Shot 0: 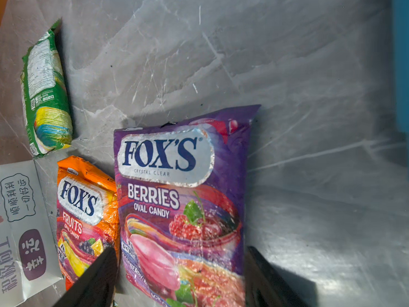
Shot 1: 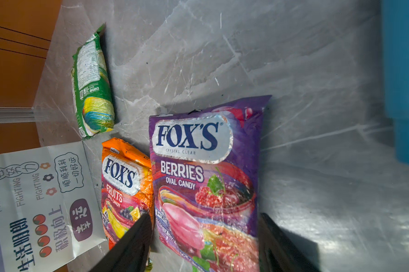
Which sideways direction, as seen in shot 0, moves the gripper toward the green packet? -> left
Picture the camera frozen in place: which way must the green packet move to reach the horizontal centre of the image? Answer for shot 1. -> right
